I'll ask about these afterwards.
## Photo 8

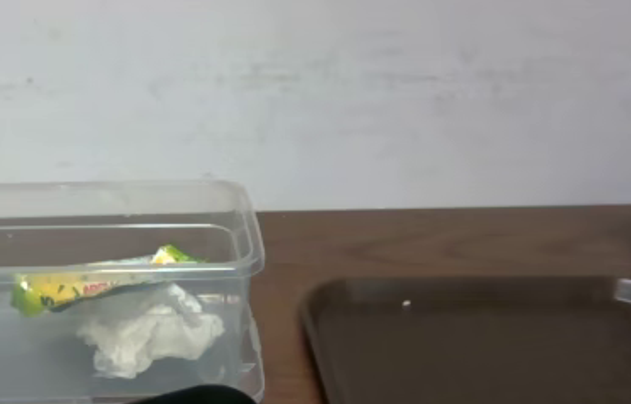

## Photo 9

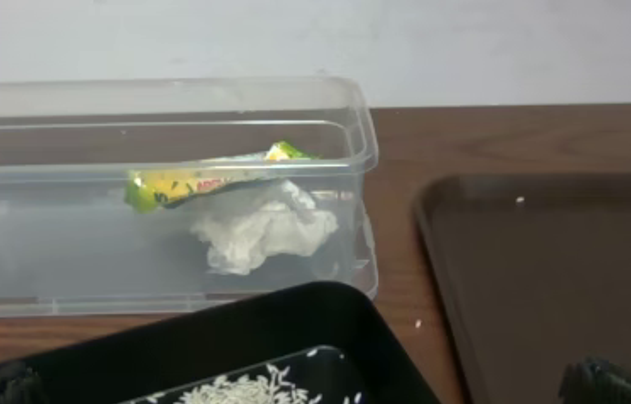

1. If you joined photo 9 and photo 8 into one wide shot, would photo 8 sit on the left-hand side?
No
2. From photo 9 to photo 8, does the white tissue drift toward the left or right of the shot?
Left
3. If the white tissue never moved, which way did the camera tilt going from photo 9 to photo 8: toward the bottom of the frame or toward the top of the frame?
Toward the top of the frame
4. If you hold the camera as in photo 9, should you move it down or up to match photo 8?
Up
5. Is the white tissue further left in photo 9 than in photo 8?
No
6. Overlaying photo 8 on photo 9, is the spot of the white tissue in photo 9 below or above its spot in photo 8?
Above
